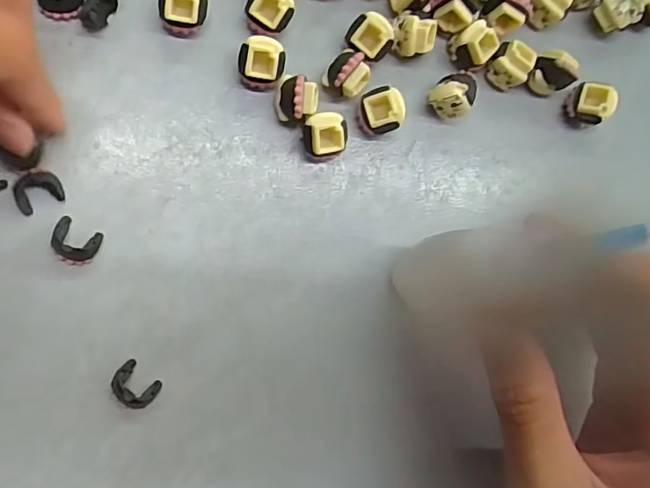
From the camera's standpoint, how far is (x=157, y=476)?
18.4 cm

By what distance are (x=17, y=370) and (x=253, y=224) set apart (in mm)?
96

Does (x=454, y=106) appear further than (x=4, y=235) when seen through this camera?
Yes

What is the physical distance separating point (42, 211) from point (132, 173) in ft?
0.108

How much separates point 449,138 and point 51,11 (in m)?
0.152

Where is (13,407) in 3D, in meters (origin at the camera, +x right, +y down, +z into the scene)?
(-0.107, 0.056, 0.177)

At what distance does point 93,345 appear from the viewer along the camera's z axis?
0.180m

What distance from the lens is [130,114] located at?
18.5 centimetres

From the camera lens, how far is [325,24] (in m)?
0.202

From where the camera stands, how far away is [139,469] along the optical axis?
0.600ft

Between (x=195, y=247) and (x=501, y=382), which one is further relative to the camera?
(x=195, y=247)

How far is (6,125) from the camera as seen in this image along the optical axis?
15.8 centimetres

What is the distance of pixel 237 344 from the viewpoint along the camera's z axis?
0.190m

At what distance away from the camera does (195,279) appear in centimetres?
18.9

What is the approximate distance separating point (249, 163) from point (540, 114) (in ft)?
0.398

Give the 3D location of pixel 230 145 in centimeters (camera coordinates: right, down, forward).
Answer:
(-3.5, -3.6, 19.3)

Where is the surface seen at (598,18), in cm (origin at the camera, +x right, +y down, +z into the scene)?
(10.8, -8.9, 21.9)

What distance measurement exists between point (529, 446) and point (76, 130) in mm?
175

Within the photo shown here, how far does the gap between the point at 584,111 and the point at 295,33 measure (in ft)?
0.381

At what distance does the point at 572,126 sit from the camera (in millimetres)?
224

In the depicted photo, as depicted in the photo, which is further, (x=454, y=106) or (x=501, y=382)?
(x=454, y=106)
